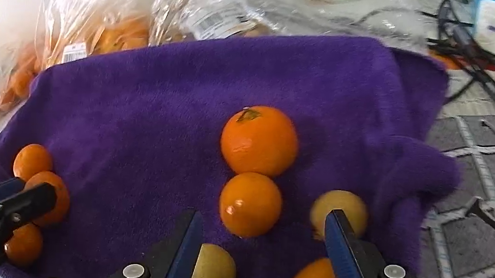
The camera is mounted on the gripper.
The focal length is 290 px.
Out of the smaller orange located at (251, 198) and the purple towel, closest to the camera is the smaller orange.
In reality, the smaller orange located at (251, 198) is 1.2 in wide.
